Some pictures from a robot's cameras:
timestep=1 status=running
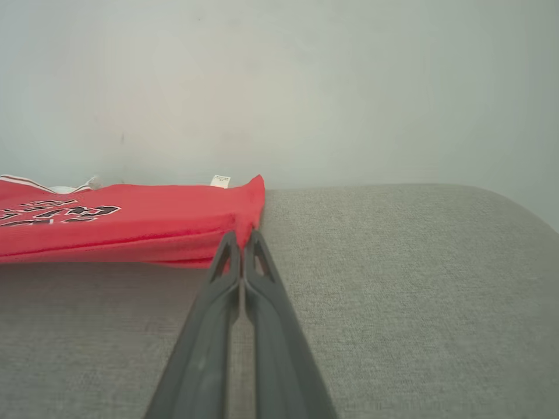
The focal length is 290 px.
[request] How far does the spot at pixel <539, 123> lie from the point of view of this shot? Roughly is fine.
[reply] Roughly 51 centimetres.
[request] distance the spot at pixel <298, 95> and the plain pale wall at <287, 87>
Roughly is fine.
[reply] Roughly 2 centimetres.
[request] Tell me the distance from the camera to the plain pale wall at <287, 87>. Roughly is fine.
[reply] Roughly 44 centimetres.
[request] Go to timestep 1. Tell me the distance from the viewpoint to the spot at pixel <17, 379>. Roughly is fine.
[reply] Roughly 13 centimetres.
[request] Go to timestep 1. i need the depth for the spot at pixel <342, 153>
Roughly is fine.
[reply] Roughly 51 centimetres.
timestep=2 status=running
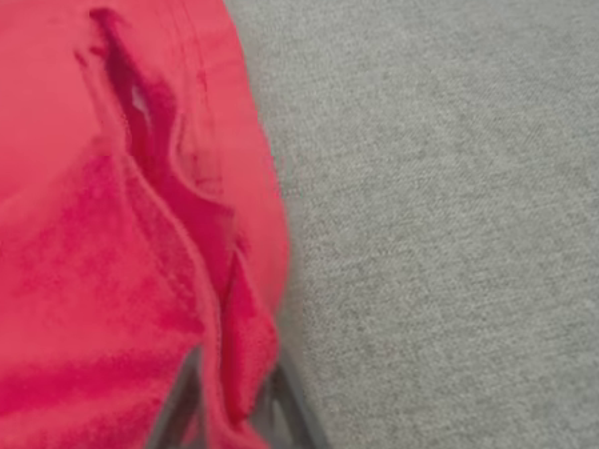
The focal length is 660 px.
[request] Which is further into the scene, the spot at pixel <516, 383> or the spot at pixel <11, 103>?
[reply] The spot at pixel <11, 103>.
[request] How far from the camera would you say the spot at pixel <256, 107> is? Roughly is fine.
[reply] Roughly 19 centimetres.
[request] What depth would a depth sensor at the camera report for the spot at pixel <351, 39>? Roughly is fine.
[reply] Roughly 21 centimetres.
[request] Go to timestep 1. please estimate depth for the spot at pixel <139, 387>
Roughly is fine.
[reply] Roughly 13 centimetres.
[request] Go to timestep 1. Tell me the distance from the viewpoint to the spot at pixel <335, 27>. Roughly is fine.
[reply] Roughly 40 centimetres.
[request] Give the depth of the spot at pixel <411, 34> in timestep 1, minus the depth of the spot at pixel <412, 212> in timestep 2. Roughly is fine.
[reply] 25 centimetres.
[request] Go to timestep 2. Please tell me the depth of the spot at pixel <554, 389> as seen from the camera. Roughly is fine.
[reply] Roughly 13 centimetres.
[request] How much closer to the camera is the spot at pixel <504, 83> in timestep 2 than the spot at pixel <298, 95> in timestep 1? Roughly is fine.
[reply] 26 centimetres.
